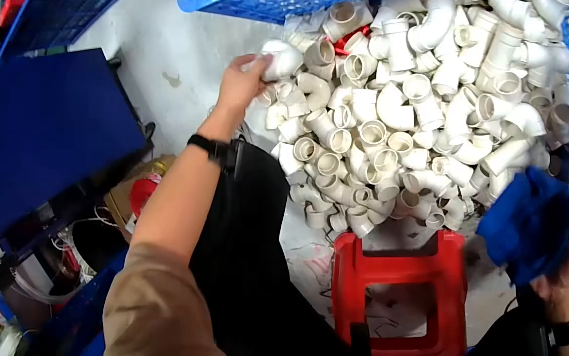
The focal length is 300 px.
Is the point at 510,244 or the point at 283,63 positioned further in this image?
the point at 283,63

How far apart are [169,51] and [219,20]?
211 mm

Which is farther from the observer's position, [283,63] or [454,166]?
[454,166]

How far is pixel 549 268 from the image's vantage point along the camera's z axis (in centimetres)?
24.0

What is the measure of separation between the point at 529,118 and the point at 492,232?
0.32 meters

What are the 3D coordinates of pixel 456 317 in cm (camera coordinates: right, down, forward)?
(38.5, 35.1, 57.3)

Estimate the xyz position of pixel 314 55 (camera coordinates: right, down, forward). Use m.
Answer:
(0.063, -0.281, 0.650)

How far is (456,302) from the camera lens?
61.1cm

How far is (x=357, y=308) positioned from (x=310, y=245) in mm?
344

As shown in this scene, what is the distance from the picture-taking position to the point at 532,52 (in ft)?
1.27

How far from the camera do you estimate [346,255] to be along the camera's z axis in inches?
34.44

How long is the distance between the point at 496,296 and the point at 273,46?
45.97 inches

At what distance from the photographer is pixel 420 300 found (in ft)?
3.21

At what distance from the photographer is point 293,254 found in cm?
100.9

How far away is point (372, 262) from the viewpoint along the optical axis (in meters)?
0.78

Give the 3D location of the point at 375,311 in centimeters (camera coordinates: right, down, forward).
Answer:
(31.5, 51.3, 101.4)

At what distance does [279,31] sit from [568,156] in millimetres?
865

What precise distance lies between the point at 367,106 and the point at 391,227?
43.5cm

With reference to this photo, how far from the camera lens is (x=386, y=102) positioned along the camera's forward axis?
1.941 feet

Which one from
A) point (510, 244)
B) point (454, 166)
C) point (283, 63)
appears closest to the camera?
point (510, 244)

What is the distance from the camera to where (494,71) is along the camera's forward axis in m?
0.45

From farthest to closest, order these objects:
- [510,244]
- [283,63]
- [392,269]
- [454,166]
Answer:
[392,269], [454,166], [283,63], [510,244]
